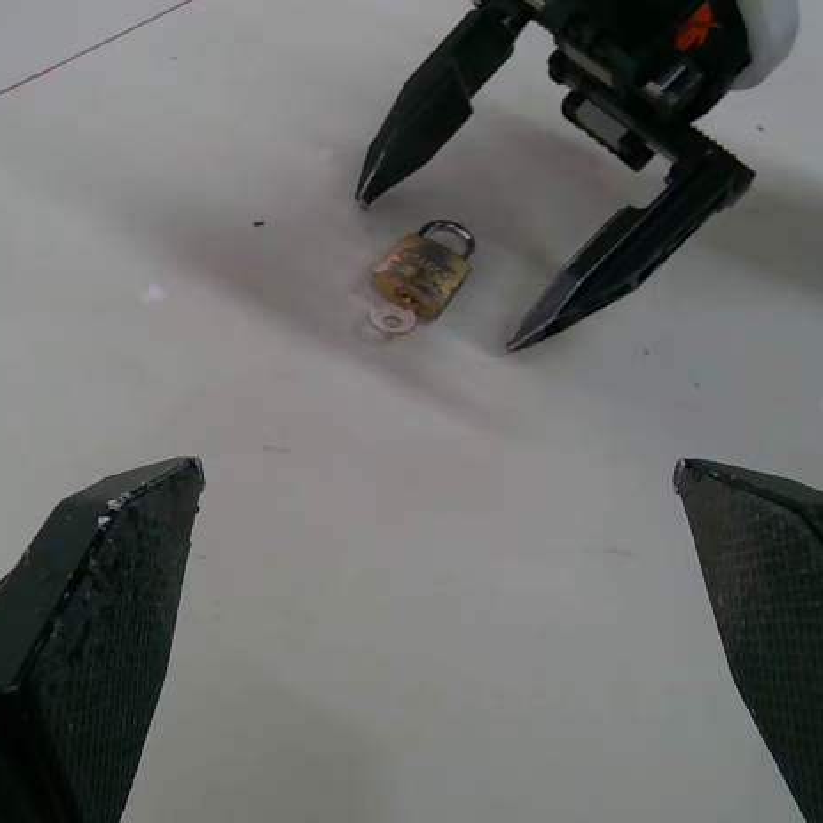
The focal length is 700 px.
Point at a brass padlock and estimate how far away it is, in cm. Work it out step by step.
Position in the image: (421, 275)
Edges: (401, 243), (458, 290)
Apparent span = sqrt((458 - 401)**2 + (290 - 243)**2) = 74 px
Actual span ~ 2.4 cm
Depth = focal length * actual span / apparent span = 700 * 2.4 / 74 = 22.7 cm
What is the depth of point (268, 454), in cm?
17.9
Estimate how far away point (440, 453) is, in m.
0.19
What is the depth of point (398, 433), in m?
0.19
